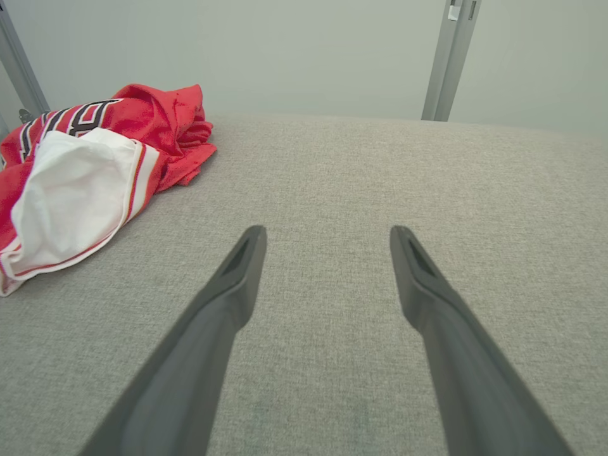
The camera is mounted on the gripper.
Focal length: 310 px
the point at column 190, row 349 z distance from camera ... 0.067 m
the point at column 8, row 182 observed depth ... 0.235 m
which nearer the point at column 139, row 33 or the point at column 537, row 178 ... the point at column 537, row 178
nearer of the point at column 304, row 366 and the point at column 265, row 152 ... the point at column 304, row 366
the point at column 194, row 140 depth estimate ... 0.327 m
